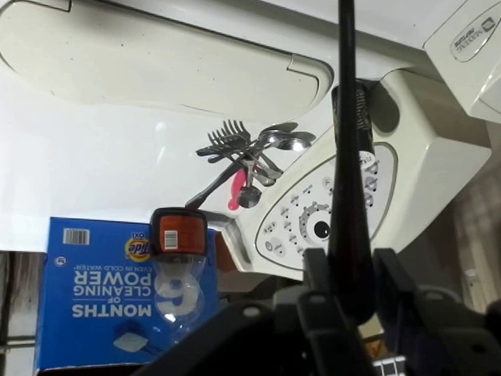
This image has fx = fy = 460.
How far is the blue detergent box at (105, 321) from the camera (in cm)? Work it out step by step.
Actual span: about 21.3 cm
Edge pixels: (38, 316), (175, 328)
Apparent span = sqrt((175 - 38)^2 + (328 - 316)^2) = 138 px
Depth = focal length * actual span / apparent span = 460 * 21.3 / 138 = 71.0 cm
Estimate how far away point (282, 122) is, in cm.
56.2
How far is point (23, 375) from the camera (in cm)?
201.7
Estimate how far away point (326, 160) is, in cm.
62.3
